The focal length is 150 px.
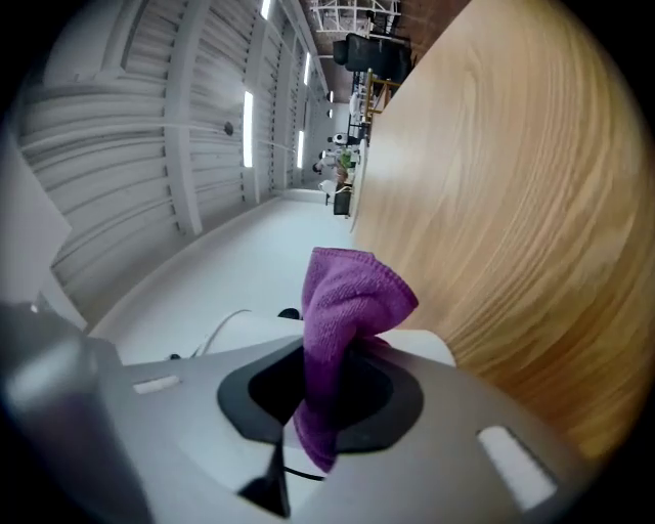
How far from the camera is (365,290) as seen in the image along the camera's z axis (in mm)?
78

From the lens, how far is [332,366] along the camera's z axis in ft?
0.243

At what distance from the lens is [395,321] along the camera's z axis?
0.084 meters

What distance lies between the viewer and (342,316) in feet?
0.248

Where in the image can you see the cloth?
(347, 303)

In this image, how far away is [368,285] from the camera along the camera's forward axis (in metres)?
0.078

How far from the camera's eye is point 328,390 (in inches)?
2.97

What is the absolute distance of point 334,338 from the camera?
7.4 cm

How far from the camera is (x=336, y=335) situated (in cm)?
7.4
